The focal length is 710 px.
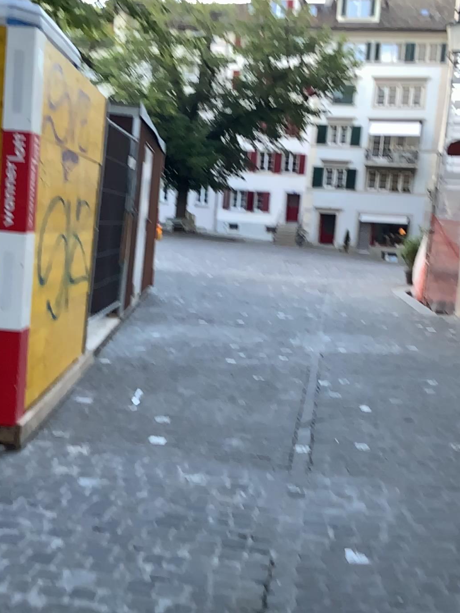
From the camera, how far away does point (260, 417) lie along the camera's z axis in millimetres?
4944

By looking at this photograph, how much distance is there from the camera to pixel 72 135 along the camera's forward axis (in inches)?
181

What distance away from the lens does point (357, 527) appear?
303 centimetres

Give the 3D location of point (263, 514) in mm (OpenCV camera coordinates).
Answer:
(151, 920, 3173)

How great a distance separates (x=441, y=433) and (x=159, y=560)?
225 cm

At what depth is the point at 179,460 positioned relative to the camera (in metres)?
4.07

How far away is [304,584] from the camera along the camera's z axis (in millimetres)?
2581

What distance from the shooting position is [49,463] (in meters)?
3.72

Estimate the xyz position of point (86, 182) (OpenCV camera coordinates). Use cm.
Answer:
(-95, -82, 476)

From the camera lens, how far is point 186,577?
2614 mm

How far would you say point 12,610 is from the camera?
230 cm

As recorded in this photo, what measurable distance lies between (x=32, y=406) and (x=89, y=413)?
0.59 metres

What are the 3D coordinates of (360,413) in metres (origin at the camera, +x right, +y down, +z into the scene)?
(0.89, 0.72, 4.81)

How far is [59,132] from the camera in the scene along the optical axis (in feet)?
14.9

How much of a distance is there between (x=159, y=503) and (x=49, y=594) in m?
0.94

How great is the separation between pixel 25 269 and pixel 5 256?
162 mm
